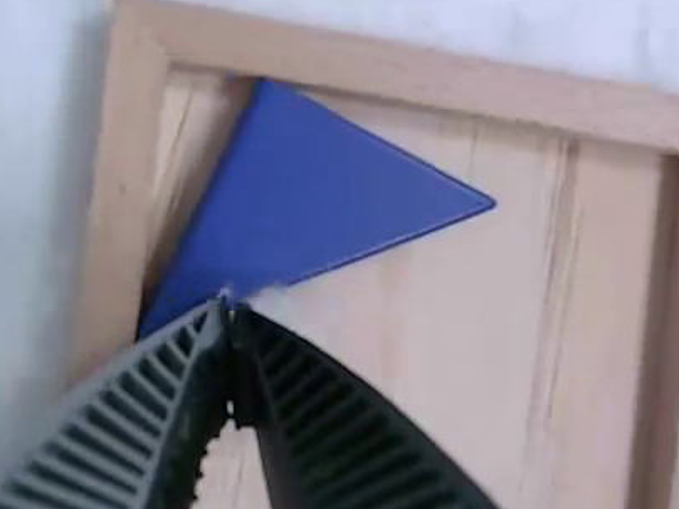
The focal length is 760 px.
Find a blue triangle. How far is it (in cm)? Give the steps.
Position in the image: (300, 199)
Edges: (252, 94), (318, 274)
Size in pixels = sqrt((318 - 252)^2 + (274 - 94)^2) = 192 px
Real size: about 3.3 cm
Depth = focal length * real size / size in pixels = 760 * 3.3 / 192 = 13.1 cm
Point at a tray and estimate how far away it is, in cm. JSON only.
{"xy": [442, 78], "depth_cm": 13.8}
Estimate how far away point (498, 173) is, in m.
0.144
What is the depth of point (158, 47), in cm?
12.9
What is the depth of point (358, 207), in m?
0.133
